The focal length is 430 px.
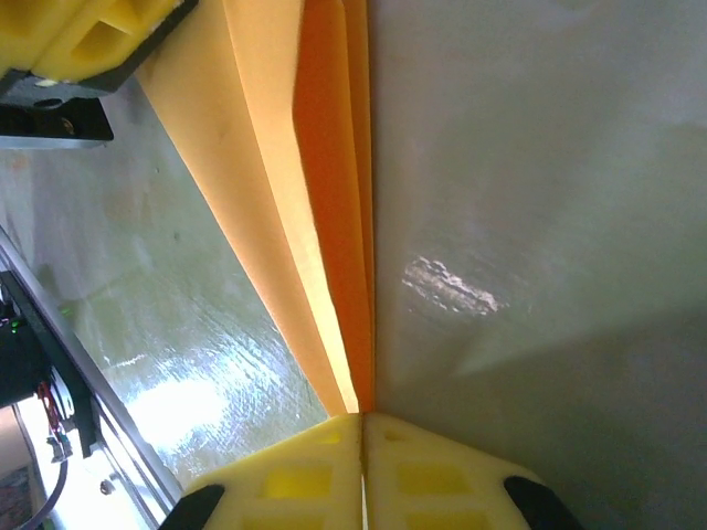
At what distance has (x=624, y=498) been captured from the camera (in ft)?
0.20

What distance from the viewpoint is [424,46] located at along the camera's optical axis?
65 mm

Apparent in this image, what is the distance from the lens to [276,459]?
7.1cm

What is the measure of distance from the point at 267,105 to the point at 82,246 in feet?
0.60

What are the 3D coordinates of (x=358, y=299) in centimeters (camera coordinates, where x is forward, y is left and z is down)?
(8.3, 0.0, 0.7)

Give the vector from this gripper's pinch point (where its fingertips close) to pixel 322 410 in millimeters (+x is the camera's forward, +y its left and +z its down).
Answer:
(12, 10, -1)

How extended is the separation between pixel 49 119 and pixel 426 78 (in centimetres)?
9.9

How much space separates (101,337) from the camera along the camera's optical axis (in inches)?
9.10

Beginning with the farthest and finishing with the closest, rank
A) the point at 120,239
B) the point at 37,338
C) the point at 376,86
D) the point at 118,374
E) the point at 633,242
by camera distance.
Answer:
1. the point at 37,338
2. the point at 118,374
3. the point at 120,239
4. the point at 376,86
5. the point at 633,242

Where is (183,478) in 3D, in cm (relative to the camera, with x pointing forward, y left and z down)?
(19.1, 7.7, 9.5)

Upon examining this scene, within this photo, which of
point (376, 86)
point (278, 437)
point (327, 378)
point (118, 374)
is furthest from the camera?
point (118, 374)

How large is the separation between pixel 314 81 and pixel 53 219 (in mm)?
238

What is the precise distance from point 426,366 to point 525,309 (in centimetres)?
2.3

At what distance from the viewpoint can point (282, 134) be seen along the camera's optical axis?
80 millimetres

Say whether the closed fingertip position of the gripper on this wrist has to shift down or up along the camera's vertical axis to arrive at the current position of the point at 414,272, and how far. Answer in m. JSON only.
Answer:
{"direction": "up", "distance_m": 0.035}

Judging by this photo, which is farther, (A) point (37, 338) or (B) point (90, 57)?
(A) point (37, 338)

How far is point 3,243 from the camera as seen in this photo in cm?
38.8

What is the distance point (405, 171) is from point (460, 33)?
22 millimetres

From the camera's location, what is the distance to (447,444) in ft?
0.24

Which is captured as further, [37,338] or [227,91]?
[37,338]

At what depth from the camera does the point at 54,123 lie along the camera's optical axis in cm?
11.0

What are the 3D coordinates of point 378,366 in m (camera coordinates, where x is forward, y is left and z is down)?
(0.088, -0.004, 0.020)

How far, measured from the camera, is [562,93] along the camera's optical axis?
2.10 inches

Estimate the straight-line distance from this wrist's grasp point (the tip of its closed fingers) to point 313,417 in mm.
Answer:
20

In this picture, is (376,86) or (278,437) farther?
(278,437)

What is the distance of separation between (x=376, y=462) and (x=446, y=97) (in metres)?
0.06

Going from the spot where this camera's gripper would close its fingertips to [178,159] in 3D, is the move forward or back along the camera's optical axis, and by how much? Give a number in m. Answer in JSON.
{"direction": "forward", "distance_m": 0.032}
